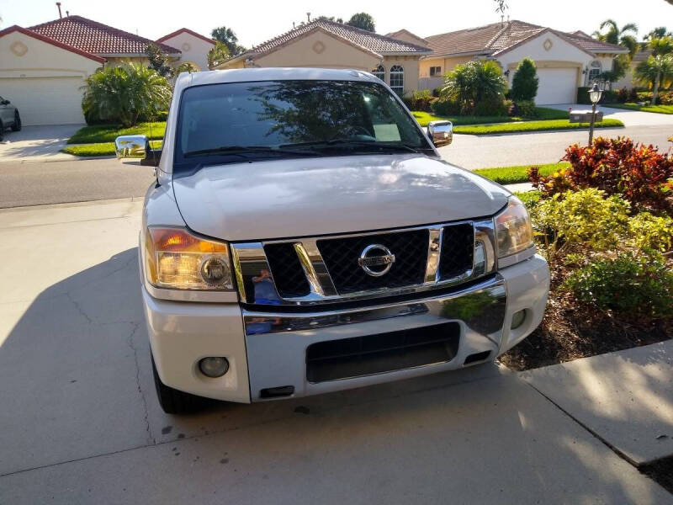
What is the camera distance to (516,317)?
109 inches

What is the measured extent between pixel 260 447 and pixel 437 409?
999 mm

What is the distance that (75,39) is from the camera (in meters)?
30.5

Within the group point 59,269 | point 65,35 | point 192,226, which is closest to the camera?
point 192,226

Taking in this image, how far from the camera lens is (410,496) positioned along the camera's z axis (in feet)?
7.59

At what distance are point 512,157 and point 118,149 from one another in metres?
10.7

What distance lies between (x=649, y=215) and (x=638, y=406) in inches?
96.6

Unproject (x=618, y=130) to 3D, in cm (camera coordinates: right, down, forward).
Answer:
(1020, -439, 1878)

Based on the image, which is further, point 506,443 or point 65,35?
point 65,35

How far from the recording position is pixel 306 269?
235cm

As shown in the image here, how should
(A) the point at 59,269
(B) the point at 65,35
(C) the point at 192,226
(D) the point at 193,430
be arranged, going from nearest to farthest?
(C) the point at 192,226, (D) the point at 193,430, (A) the point at 59,269, (B) the point at 65,35

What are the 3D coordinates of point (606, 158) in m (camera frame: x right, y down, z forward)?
(3.07, -1.07, 5.92)

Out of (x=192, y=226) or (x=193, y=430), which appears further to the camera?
(x=193, y=430)

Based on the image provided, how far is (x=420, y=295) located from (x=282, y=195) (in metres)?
0.82

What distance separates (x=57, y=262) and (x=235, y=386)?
13.9 feet

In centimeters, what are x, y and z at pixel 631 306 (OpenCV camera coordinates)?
(212, 39, 373)

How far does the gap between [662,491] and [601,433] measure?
41 centimetres

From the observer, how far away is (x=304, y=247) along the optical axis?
7.65 ft

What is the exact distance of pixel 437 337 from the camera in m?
2.58

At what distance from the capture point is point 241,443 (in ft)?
8.86

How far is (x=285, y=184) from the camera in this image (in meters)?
2.69

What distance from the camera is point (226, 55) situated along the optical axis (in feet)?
147

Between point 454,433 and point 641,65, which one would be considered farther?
point 641,65
